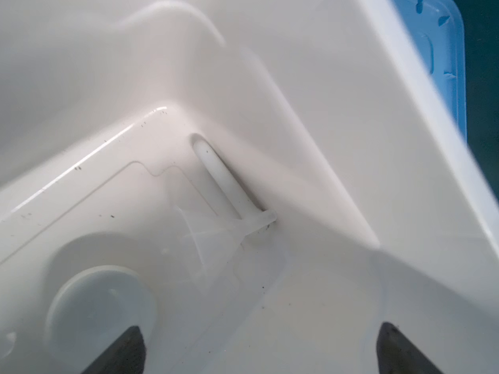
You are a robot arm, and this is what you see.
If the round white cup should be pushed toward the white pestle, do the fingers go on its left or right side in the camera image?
left
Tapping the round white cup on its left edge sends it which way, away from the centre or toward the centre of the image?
toward the centre
